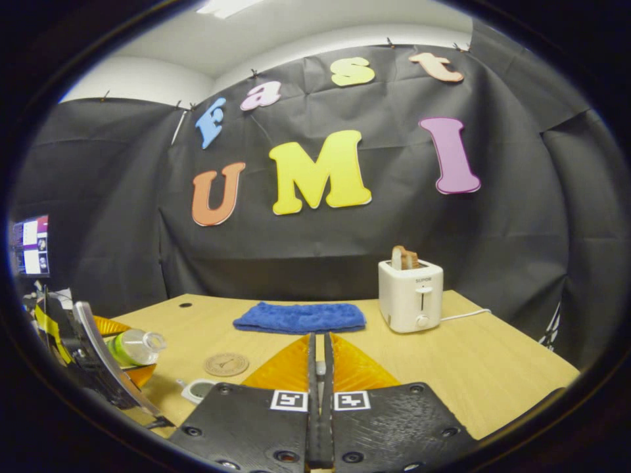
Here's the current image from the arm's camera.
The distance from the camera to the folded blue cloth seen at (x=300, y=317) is 521 mm.
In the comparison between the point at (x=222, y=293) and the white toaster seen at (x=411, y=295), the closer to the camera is the white toaster seen at (x=411, y=295).
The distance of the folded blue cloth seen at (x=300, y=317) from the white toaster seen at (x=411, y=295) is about 296 mm.
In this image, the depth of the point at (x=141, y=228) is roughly 840 mm.
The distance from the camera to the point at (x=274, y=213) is 753 mm.
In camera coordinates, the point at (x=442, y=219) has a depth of 541 mm.
